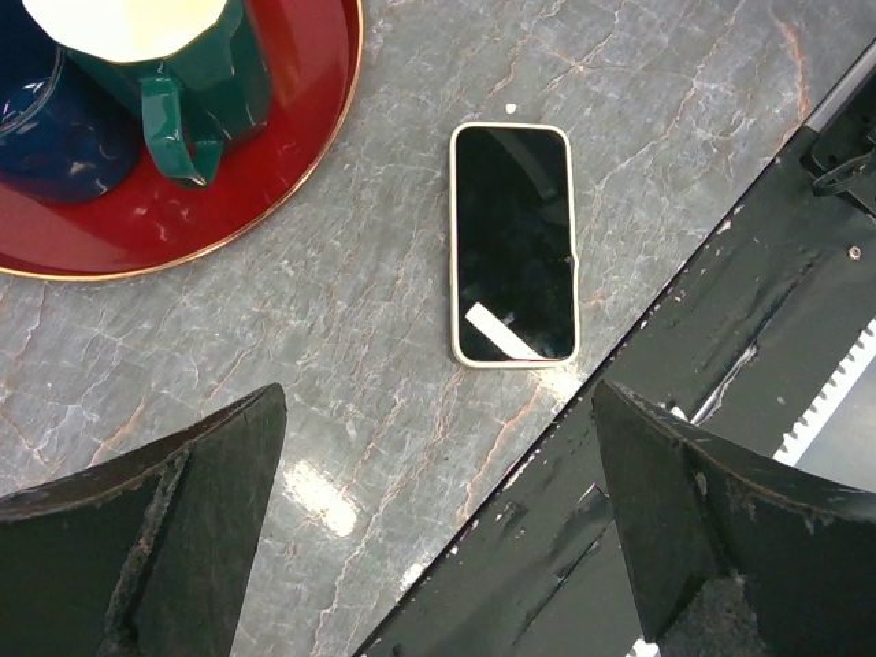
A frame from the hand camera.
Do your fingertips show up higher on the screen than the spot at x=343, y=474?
yes

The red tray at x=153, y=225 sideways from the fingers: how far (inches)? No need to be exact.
left 7 inches

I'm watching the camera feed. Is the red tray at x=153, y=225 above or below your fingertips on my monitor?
above

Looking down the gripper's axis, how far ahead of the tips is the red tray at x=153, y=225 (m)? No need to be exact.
0.17 meters

